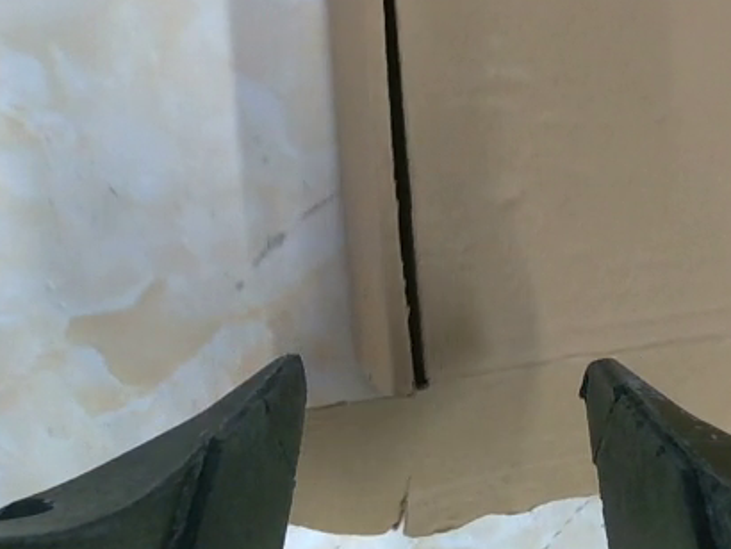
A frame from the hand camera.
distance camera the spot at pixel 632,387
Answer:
The depth of the spot at pixel 632,387 is 12.0 cm.
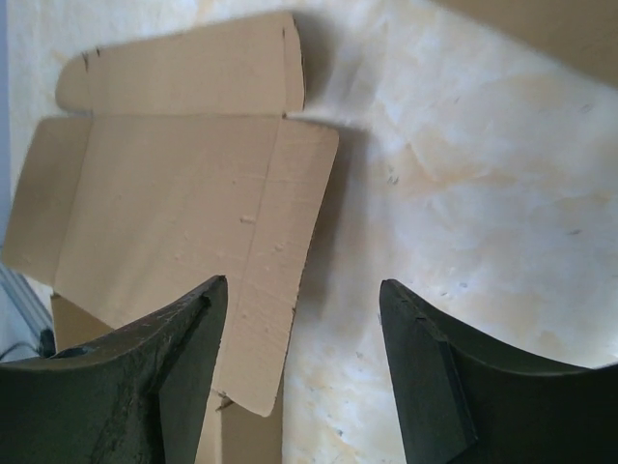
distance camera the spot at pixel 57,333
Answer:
The depth of the spot at pixel 57,333 is 39.1 cm.
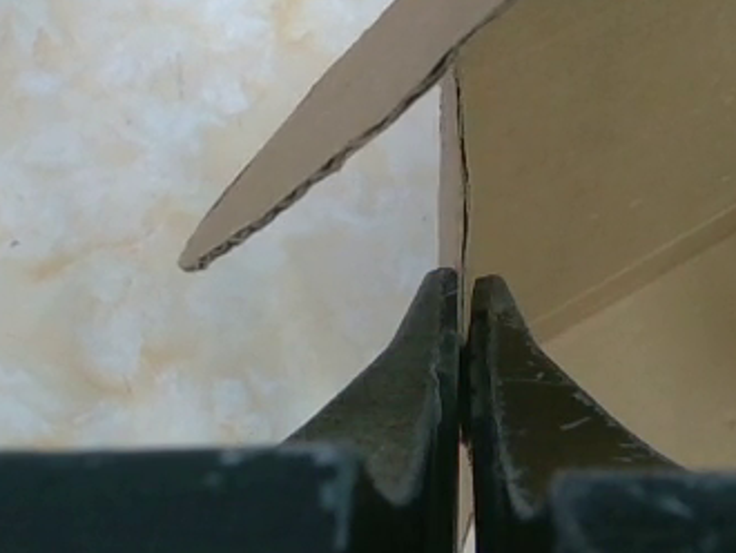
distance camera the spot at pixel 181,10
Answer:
The depth of the spot at pixel 181,10 is 40.0 cm.
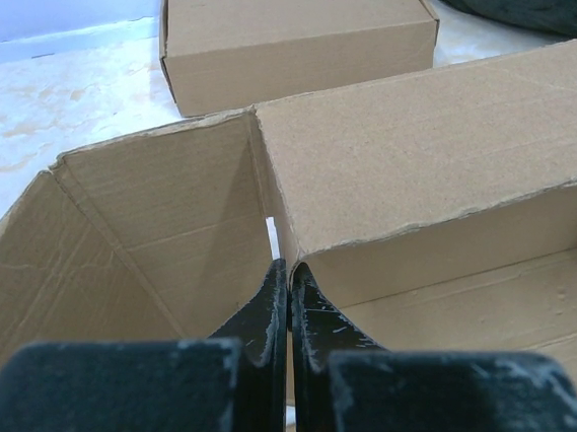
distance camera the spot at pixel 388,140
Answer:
The depth of the spot at pixel 388,140 is 15.5 cm.
